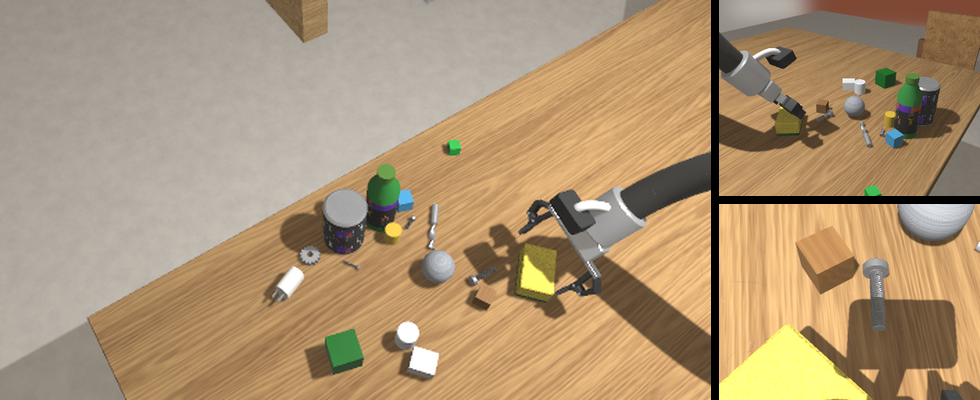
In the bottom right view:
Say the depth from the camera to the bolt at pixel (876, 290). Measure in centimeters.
Looks like 19.0 cm.
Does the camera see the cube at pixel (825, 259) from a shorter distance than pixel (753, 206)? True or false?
True.
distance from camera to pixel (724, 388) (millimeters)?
136 mm, roughly.
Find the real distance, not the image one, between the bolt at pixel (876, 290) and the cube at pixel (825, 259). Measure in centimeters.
My estimate is 4.0 cm.
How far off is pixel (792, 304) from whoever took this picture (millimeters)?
I'd estimate 199 mm.
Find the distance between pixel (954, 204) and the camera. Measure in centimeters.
18.0 cm.
